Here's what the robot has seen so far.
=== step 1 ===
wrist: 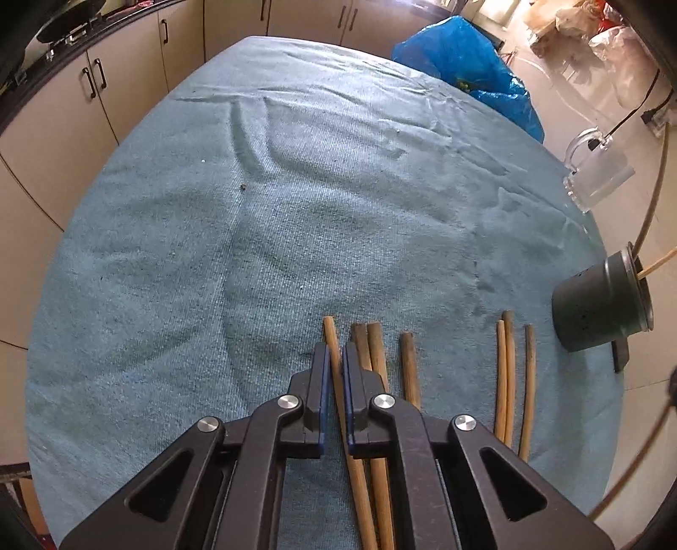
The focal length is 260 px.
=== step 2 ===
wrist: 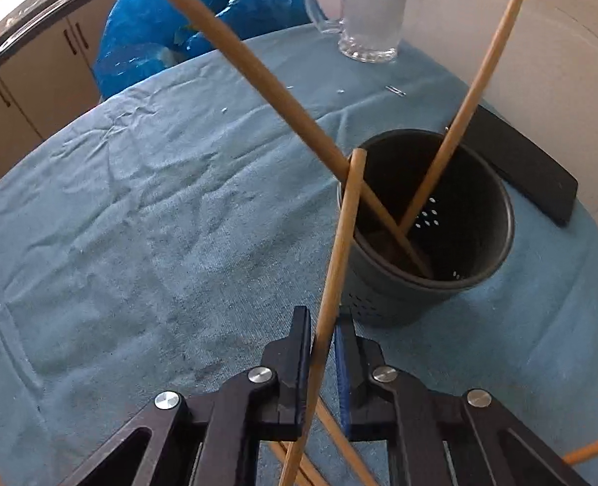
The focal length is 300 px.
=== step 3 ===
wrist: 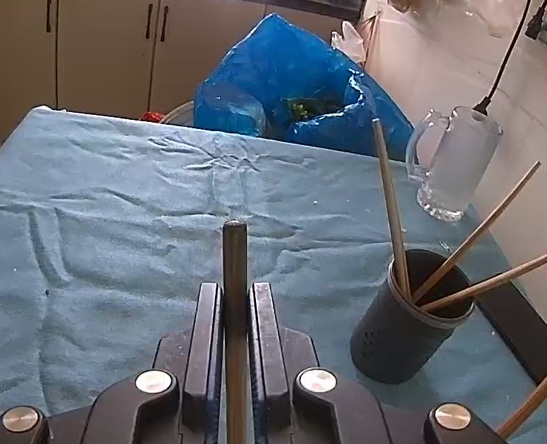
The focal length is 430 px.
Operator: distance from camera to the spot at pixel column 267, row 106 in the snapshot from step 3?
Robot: 89.2 centimetres
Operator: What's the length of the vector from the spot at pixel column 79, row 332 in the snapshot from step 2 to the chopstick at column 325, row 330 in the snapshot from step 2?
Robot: 21.2 centimetres
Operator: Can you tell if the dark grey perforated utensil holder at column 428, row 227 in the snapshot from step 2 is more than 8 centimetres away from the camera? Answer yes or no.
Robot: Yes
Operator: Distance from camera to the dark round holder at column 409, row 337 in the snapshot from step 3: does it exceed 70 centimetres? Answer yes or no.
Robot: No
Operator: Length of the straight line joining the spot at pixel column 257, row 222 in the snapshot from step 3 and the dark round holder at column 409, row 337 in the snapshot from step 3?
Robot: 23.7 centimetres
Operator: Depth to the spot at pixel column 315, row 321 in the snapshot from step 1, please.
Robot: 13.3 centimetres
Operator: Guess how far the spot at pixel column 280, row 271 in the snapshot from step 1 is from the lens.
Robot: 13.9 centimetres
